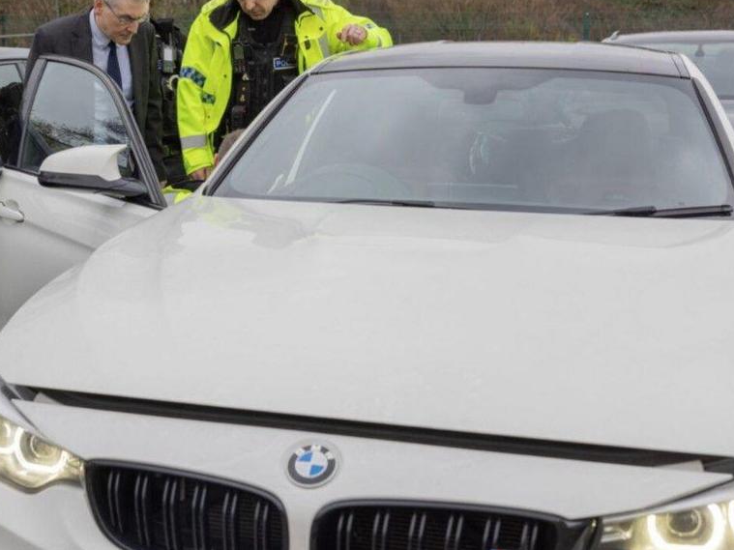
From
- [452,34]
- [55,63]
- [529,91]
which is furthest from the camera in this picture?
[452,34]

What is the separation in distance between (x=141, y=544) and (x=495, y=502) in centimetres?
63

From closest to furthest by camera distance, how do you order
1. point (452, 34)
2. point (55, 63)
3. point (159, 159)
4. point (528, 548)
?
point (528, 548) < point (55, 63) < point (159, 159) < point (452, 34)

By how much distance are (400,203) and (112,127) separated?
6.04 ft

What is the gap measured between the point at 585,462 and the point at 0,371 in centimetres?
117

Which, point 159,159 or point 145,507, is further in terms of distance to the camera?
point 159,159

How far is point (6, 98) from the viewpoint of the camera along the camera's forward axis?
4.98m

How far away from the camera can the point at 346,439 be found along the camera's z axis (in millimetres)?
1920

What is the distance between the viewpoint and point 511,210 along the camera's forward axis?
3.08 metres

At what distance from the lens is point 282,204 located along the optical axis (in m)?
3.16

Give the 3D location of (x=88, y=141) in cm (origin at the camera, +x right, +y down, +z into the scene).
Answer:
(-116, -55, 456)

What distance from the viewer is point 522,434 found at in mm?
1880

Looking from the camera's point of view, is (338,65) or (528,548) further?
(338,65)

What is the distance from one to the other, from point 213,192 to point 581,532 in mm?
1874

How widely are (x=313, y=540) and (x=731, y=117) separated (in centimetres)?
592

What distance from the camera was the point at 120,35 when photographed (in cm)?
525

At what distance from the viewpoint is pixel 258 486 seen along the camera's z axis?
187cm

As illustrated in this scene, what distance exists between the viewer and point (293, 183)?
3341mm

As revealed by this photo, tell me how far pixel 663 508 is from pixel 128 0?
395 cm

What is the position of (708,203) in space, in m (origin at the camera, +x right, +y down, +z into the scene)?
(0.93, -0.20, 3.11)

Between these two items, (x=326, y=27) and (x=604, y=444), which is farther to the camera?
(x=326, y=27)

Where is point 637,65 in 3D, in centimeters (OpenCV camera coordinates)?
(88, -69, 371)

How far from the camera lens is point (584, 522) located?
1.81 meters
